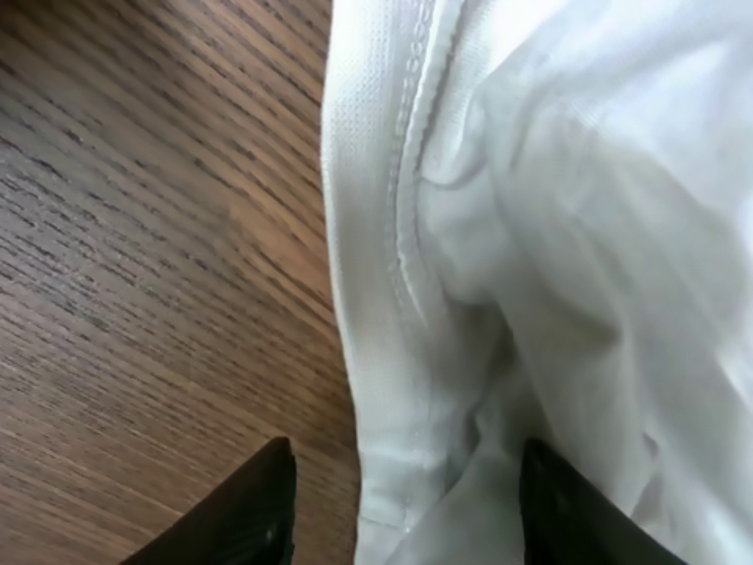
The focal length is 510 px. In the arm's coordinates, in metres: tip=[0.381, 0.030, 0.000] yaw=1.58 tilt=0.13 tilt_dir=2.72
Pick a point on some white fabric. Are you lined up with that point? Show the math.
White fabric: pixel (618, 167)
Spot straight below the gripper: (404, 429)
Error right in the image ≈ 0.037 m
Error up in the image ≈ 0.055 m
Image right, in the arm's axes = (cos(yaw), sin(yaw)) = (cos(1.58), sin(1.58)) = (-0.009, 1.000)
Image up, in the arm's axes = (-sin(yaw), cos(yaw)) = (-1.000, -0.009)
Move = error right · image right + error up · image up = 0.037 · (-0.009, 1.000) + 0.055 · (-1.000, -0.009) = (-0.055, 0.037) m
New position = tip + move = (0.381, 0.030) + (-0.055, 0.037) = (0.326, 0.067) m
Distance to move = √((-0.055)² + 0.037²) = 0.066 m
Lined up (within 0.02 m)? 0.066 ≥ 0.02, so no
